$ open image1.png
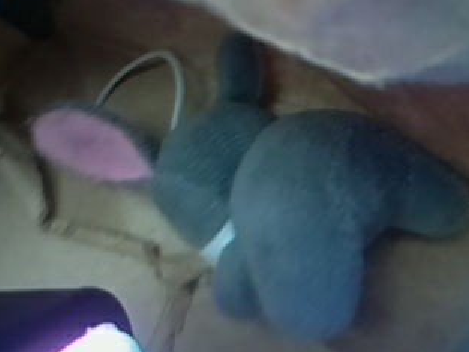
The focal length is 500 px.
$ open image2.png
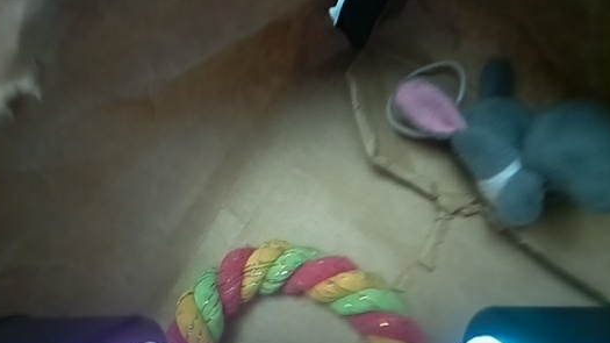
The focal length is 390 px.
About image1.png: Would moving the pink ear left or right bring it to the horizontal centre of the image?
right
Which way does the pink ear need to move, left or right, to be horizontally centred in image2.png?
left
